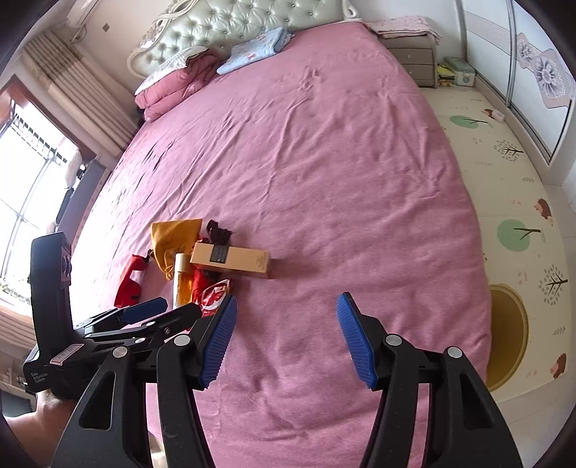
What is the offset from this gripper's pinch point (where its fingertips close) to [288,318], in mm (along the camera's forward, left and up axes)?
(171, -1, -71)

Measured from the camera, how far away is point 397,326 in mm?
240

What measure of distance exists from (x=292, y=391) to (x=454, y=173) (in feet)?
1.446

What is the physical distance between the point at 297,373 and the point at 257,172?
1.301 ft

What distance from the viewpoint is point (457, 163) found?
313 millimetres

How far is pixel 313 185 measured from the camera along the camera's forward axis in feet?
1.276

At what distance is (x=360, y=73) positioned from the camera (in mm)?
519

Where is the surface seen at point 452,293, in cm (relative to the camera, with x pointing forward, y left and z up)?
(22.9, -22.1, -6.9)

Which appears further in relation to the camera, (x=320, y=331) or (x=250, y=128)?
(x=250, y=128)

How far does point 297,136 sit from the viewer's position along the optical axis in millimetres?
467

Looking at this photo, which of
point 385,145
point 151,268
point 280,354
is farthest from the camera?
point 151,268

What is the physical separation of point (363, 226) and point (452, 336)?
0.208 metres

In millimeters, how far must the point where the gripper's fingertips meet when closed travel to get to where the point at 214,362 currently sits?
60

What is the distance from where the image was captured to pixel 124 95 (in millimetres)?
1515

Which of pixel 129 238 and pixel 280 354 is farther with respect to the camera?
pixel 129 238

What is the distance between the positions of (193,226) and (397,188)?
1.305 ft

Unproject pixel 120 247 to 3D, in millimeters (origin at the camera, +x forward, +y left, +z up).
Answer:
(623, 592, -21)

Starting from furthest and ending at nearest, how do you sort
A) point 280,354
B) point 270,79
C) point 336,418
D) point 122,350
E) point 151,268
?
point 270,79
point 151,268
point 280,354
point 336,418
point 122,350

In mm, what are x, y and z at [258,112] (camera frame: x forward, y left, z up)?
(604, 88, 404)

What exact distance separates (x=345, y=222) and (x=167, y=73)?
1.579 metres

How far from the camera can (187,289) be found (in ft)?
1.222

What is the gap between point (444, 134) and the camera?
0.349 meters

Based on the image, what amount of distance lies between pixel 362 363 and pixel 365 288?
0.702 feet

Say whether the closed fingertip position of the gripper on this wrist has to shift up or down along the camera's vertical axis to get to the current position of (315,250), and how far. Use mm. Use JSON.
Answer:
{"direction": "up", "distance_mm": 23}

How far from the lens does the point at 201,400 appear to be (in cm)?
28.6

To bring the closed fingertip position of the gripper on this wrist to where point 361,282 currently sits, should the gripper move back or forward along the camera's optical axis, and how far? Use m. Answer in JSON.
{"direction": "forward", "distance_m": 0.154}

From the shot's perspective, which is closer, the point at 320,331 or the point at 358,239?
the point at 320,331
